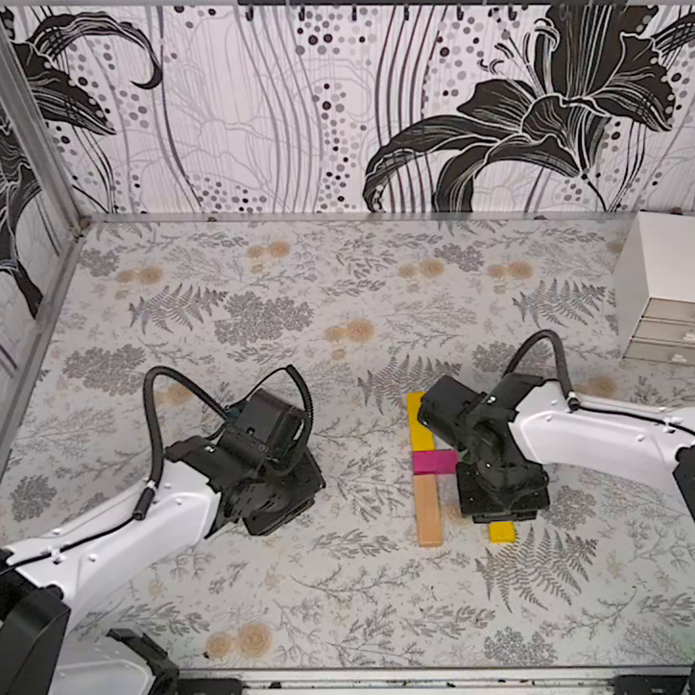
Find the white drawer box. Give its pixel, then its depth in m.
(692, 300), 0.922 m
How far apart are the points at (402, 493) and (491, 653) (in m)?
0.212
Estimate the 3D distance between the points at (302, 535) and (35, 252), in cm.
65.7
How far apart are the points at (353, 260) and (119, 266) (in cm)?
39.3
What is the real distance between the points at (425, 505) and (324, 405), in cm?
20.4
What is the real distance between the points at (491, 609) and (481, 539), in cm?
8.1
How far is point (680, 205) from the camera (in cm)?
127.1
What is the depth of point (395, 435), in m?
0.972
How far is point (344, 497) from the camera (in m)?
0.916
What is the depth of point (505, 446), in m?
0.668
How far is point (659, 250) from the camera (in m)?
1.001
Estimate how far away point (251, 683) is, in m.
0.788
